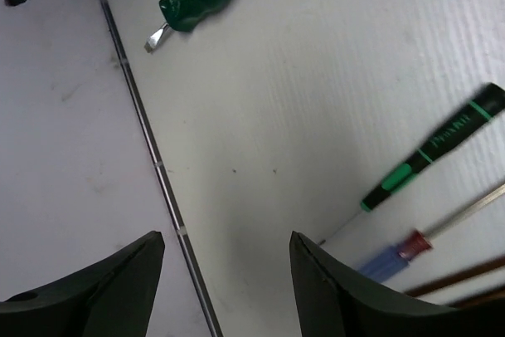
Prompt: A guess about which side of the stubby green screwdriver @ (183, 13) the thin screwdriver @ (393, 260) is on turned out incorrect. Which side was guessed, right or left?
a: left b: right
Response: a

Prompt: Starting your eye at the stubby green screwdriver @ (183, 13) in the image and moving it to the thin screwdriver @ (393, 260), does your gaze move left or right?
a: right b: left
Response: a

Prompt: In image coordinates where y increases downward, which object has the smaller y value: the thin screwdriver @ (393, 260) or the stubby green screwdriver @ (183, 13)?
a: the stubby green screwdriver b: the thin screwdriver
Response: a

